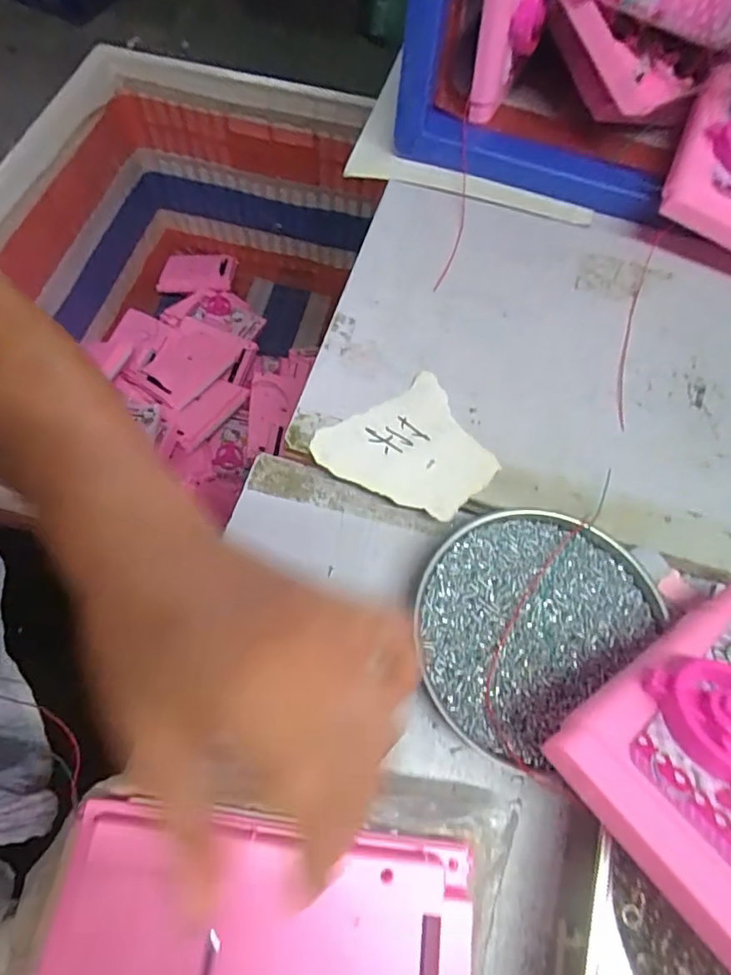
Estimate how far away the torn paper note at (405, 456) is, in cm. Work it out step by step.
Edge pixels: (368, 409), (451, 519)
Real size ≈ 8.5 cm
Size in pixels = √((451 - 368)² + (519 - 409)²) = 138 px
Focal length ≈ 540 px
Distance = focal length · real size / size in pixels = 540 · 8.5 / 138 = 33.3 cm
